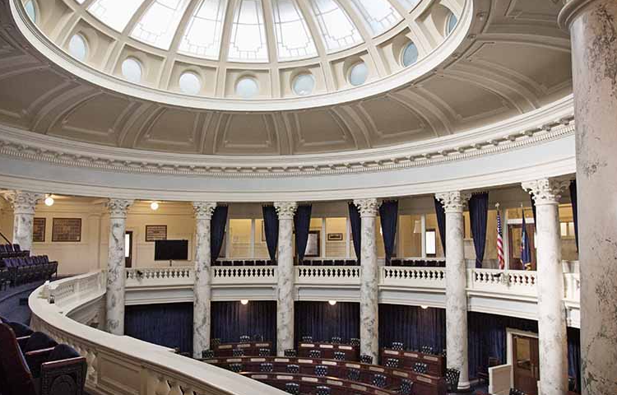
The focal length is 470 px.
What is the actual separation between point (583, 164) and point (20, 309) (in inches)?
361

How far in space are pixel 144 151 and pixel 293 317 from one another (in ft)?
26.1

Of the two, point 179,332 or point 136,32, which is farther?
point 179,332

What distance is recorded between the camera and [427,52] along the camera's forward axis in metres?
12.5

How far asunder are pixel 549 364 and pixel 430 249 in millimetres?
8248

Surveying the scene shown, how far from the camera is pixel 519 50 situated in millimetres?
10489

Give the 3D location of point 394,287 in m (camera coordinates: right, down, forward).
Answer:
(2.94, 3.10, 16.06)

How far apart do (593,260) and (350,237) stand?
709 inches

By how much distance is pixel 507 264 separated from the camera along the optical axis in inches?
635

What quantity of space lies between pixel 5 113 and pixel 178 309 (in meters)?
8.98

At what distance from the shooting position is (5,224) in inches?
825

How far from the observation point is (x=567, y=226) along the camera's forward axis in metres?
17.5

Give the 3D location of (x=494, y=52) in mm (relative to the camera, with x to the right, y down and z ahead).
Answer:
(4116, -3208, 10673)

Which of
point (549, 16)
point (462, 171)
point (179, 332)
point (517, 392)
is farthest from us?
point (179, 332)

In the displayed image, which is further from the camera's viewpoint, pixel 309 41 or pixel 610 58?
pixel 309 41

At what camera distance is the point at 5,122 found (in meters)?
13.7

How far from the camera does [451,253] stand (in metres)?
14.5

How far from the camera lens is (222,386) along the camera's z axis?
318 cm

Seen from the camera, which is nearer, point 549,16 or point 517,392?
point 549,16

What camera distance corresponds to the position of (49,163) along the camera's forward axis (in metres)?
14.9

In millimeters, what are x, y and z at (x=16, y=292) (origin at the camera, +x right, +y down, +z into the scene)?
(-6160, 2013, 9794)

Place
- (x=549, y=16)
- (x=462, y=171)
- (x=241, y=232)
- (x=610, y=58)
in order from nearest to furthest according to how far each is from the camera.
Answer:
(x=610, y=58), (x=549, y=16), (x=462, y=171), (x=241, y=232)

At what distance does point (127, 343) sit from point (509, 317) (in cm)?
1331
